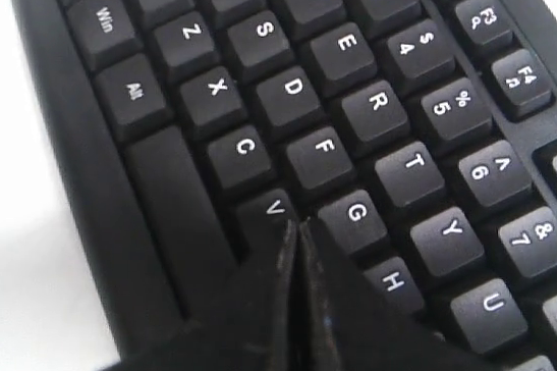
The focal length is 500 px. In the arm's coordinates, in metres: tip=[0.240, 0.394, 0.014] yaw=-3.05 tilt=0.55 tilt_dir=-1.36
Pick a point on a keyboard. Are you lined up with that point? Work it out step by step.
Keyboard: pixel (369, 75)
Going straight down, the gripper lands at: (298, 280)
Offset right in the image ≈ 0.019 m
Offset up in the image ≈ 0.055 m
Image right, in the arm's axes = (cos(yaw), sin(yaw)) = (cos(-3.05), sin(-3.05)) = (-0.996, -0.091)
Image up, in the arm's axes = (-sin(yaw), cos(yaw)) = (0.091, -0.996)
Move = offset right · image right + offset up · image up = 0.019 · (-0.996, -0.091) + 0.055 · (0.091, -0.996) = (-0.014, -0.057) m
Target = tip + move = (0.240, 0.394) + (-0.014, -0.057) = (0.226, 0.337) m
Distance to move = √((-0.014)² + (-0.057)²) = 0.059 m
Lined up (within 0.02 m)? 0.059 ≥ 0.02, so no
